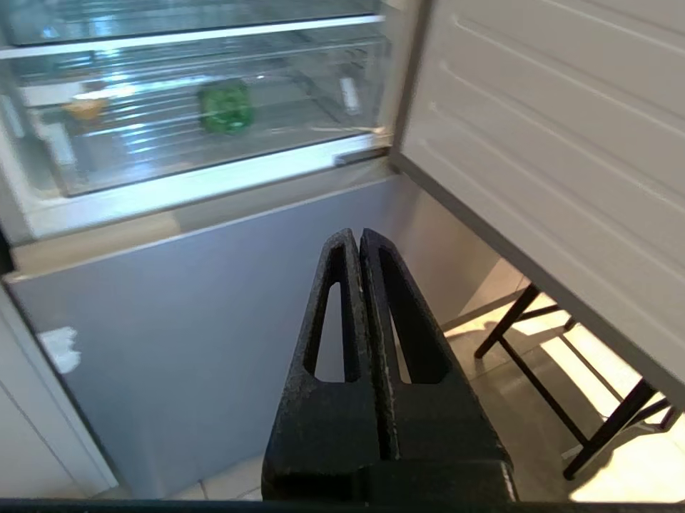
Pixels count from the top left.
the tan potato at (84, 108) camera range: 0.506 metres
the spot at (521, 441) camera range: 1.313 metres
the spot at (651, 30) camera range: 0.395 metres
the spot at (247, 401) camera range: 0.979 metres
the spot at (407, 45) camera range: 0.665 metres
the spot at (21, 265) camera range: 0.534 metres
